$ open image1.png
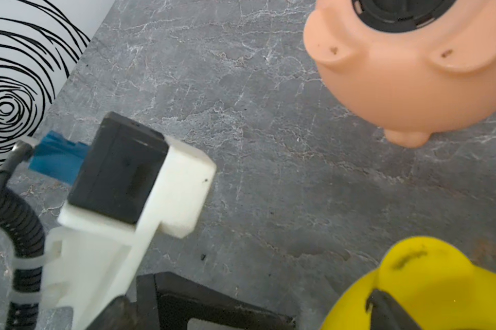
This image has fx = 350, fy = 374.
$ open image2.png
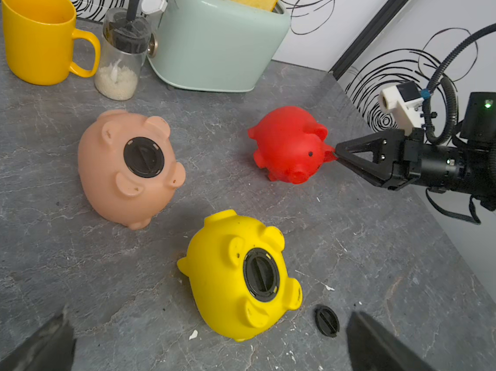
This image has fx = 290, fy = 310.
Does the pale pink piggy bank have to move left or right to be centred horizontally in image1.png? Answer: Left
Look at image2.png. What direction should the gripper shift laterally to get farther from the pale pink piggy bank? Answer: Right
